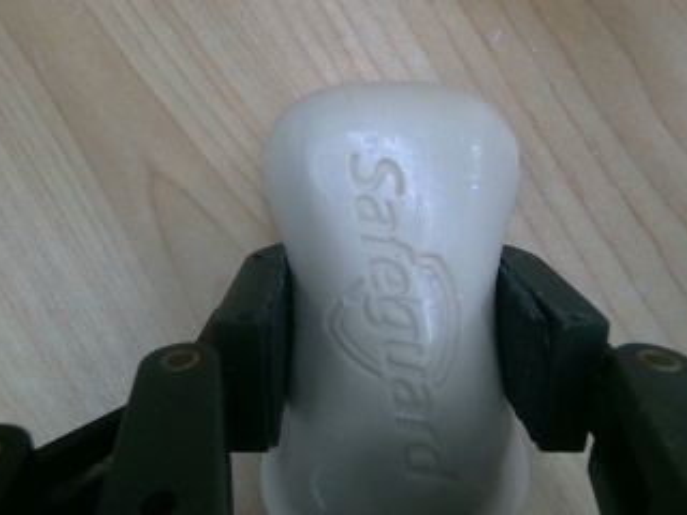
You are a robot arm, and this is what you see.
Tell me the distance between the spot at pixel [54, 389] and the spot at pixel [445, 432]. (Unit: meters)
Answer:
About 0.093 meters.
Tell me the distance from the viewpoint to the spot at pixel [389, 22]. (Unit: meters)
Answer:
I'd say 0.114 meters.
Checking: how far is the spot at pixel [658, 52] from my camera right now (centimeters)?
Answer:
Somewhere near 11.2 centimeters.
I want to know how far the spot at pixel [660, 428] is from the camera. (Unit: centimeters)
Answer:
The spot at pixel [660, 428] sits about 5.4 centimeters away.
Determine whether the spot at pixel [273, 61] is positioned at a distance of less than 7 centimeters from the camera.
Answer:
nope
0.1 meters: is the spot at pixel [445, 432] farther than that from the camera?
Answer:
nope
